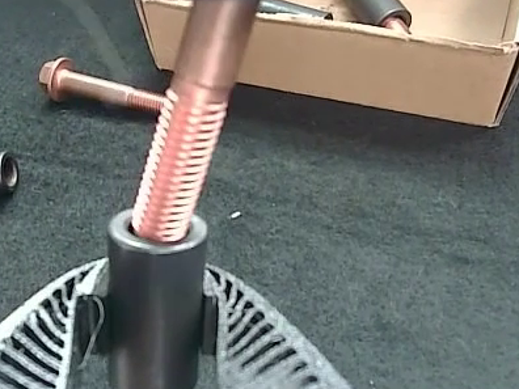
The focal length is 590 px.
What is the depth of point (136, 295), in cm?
11.3
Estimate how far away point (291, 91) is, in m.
0.27
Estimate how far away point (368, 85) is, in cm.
24.7
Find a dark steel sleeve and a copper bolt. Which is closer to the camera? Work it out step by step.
Dark steel sleeve: at (153, 296), depth ~ 11.2 cm
Copper bolt: at (218, 28), depth ~ 8.9 cm
Compare the depths: 8.9 < 11.2
Answer: copper bolt
